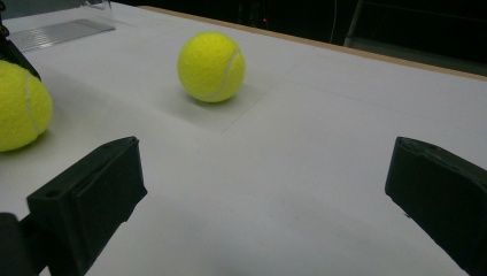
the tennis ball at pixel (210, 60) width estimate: 62 mm.
